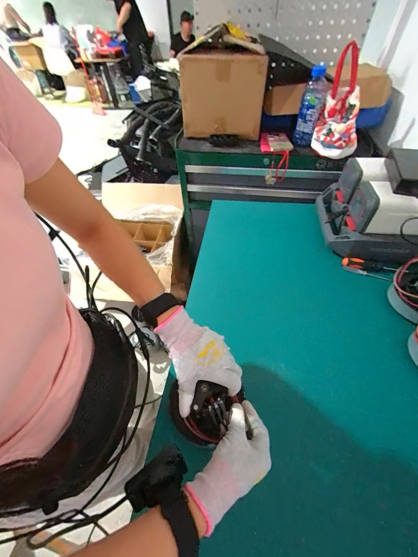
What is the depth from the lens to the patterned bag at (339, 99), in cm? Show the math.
Edge pixels: (355, 41), (323, 157)
Real size parallel to the image plane ≈ 36.6 cm
Size in pixels = √((355 - 323)² + (157 - 41)²) = 120 px
Focal length ≈ 230 px
Depth = focal length × real size / size in pixels = 230 × 36.6 / 120 = 70.2 cm
